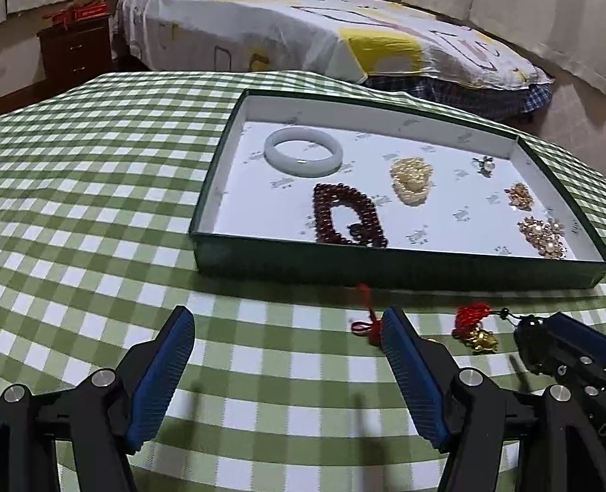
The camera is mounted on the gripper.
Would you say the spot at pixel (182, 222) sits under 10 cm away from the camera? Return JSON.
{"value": false}
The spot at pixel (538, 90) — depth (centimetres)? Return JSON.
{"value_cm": 109.1}
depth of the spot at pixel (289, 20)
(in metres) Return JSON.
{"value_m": 0.533}
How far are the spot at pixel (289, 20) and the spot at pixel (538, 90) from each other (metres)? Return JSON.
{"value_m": 1.253}
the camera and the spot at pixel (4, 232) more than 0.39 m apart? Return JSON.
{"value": false}
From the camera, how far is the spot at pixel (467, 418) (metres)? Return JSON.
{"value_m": 0.065}
